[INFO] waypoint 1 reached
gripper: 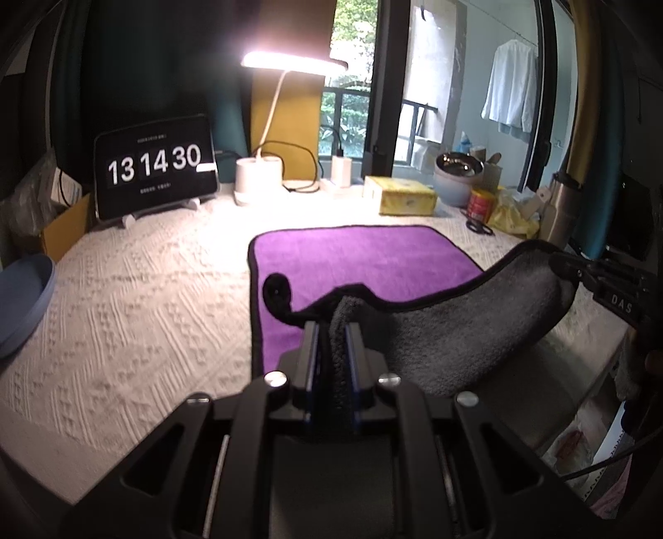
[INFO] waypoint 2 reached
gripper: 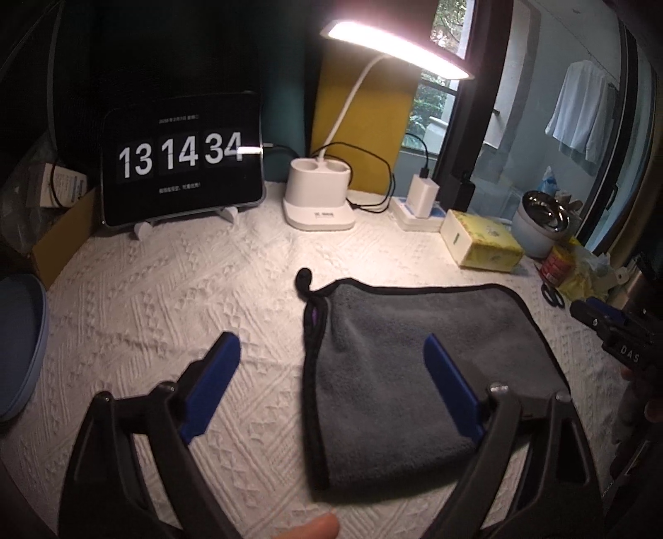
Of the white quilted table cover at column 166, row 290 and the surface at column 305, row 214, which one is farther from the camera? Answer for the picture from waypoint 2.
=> the surface at column 305, row 214
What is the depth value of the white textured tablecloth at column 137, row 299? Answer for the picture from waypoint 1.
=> roughly 210mm
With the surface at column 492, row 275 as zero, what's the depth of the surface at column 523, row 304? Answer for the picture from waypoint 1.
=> roughly -36mm
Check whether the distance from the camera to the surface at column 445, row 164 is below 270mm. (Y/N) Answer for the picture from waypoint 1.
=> N
